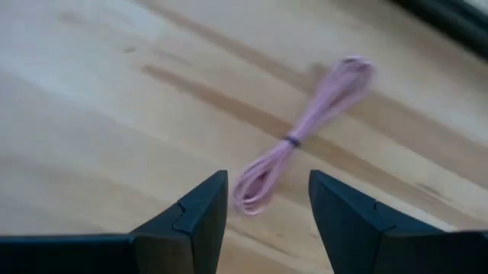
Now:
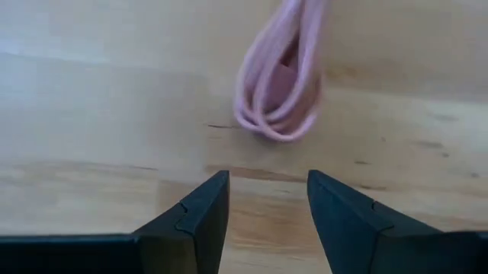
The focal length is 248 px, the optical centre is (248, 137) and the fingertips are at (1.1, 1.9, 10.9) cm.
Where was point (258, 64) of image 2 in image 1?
[247, 175]
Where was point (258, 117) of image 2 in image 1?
[240, 199]
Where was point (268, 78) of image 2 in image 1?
[251, 183]
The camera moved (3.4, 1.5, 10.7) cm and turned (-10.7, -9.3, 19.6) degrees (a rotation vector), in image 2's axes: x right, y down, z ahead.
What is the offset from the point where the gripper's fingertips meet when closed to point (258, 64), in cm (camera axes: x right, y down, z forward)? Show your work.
Match in image 1: (247, 175)
Lens distortion: small
With the camera's turn undone = (247, 175) rotated by (10.7, 9.3, -19.6) degrees = (292, 121)
Disparity in y = 121 - 64 = 57 px
Pixels from centre = 121 - 137 = -16 px
Depth = (focal length · move down - pixels from centre · move ahead) / disparity = (248 · 1.5 - (-16) · 10.7) / 57 = (372 - (-171.2)) / 57 = 543.2 / 57 = 9.5 cm
Right of the camera = (x - centre x) · depth / focal length = (258 - 248) · 9.5 / 248 = 0.4 cm
Down from the camera = (y - centre y) · depth / focal length = (64 - 137) · 9.5 / 248 = -2.8 cm
Offset = (right, down, depth) - fingertips = (0.4, -2.8, 9.5) - (1.1, 1.9, 10.9) = (-0.7, -4.7, -1.4) cm
Would the fingertips close on that exact spot? no
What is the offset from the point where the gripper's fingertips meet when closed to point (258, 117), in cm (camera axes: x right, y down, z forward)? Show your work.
Match in image 1: (240, 199)
Lens distortion: small
With the camera's turn undone = (240, 199) rotated by (10.7, 9.3, -19.6) degrees = (293, 145)
Disparity in x = 293 - 258 = 35 px
Pixels from centre = 293 - 248 = 45 px
Depth = (focal length · move right - pixels from centre · move ahead) / disparity = (248 · 3.4 - 45 · 10.7) / 35 = (843.2 - 481.5) / 35 = 361.7 / 35 = 10.3 cm
Right of the camera = (x - centre x) · depth / focal length = (258 - 248) · 10.3 / 248 = 0.4 cm
Down from the camera = (y - centre y) · depth / focal length = (117 - 137) · 10.3 / 248 = -0.8 cm
Offset = (right, down, depth) - fingertips = (0.4, -0.8, 10.3) - (1.1, 1.9, 10.9) = (-0.7, -2.7, -0.6) cm
Would the fingertips close on that exact spot? no
